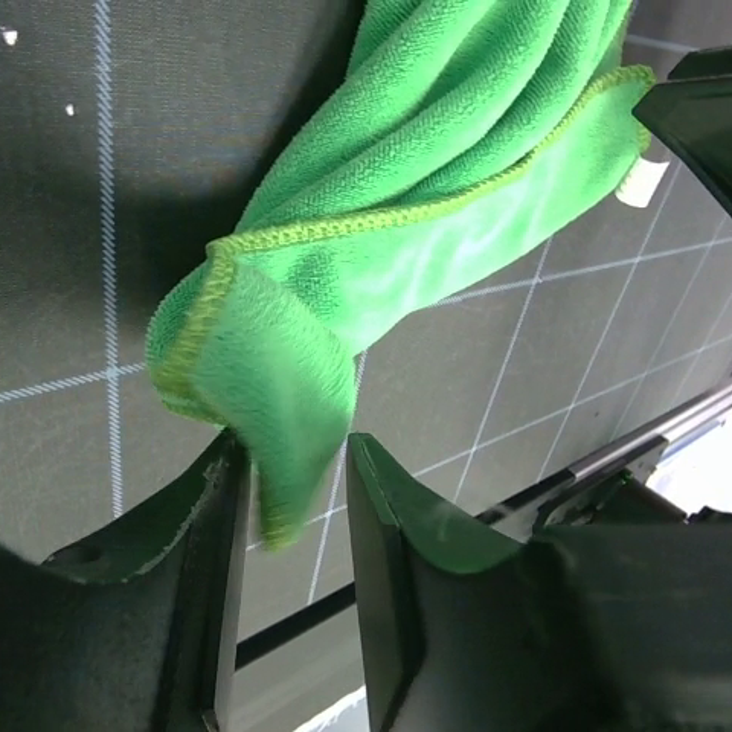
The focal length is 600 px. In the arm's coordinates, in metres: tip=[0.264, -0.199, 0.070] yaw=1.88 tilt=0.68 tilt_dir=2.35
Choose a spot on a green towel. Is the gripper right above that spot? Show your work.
Green towel: at (478, 128)
Spot straight below the gripper: (297, 442)
Gap right in the image ≈ 0.082 m
Gap up in the image ≈ 0.060 m
Image right, in the arm's axes = (cos(yaw), sin(yaw)) = (cos(1.88), sin(1.88)) = (-0.304, 0.953)
Image up, in the arm's axes = (-sin(yaw), cos(yaw)) = (-0.953, -0.304)
Move = gap right * image right + gap up * image up = 0.082 * (-0.304, 0.953) + 0.060 * (-0.953, -0.304) = (-0.082, 0.060) m
New position = tip + move = (0.264, -0.199) + (-0.082, 0.060) = (0.182, -0.139) m
Length of the move = sqrt((-0.082)^2 + 0.060^2) = 0.102 m
Lined up (within 0.02 m)? 0.102 >= 0.02, so no
